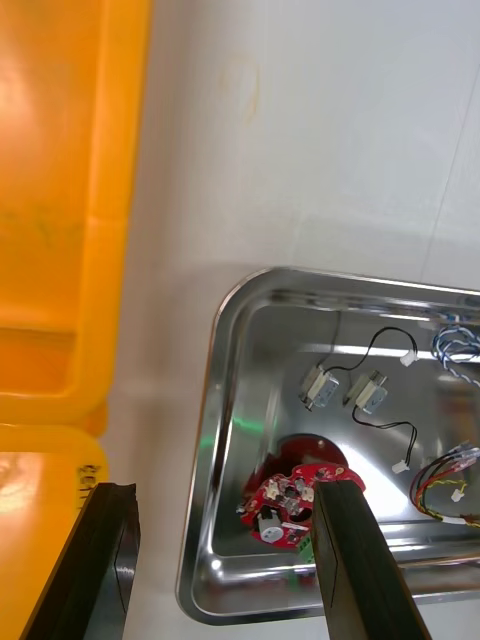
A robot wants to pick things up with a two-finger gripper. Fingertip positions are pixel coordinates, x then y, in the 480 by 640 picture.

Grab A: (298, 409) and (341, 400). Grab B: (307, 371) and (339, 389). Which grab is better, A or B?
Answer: B

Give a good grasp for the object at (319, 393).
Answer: [[297, 381], [334, 399]]

